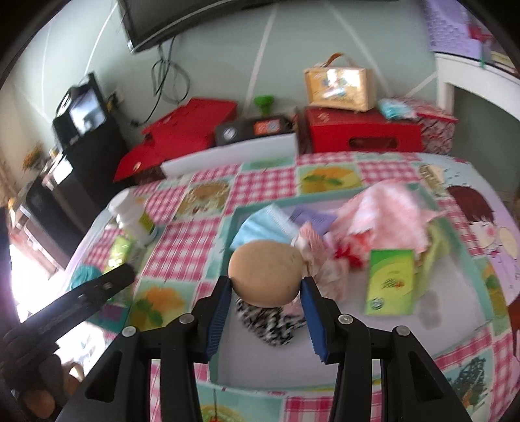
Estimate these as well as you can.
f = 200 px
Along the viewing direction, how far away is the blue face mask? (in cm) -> 24.2 cm
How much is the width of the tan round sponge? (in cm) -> 4.5 cm
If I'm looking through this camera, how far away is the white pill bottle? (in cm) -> 29.6 cm
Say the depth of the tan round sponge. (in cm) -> 11.5 cm
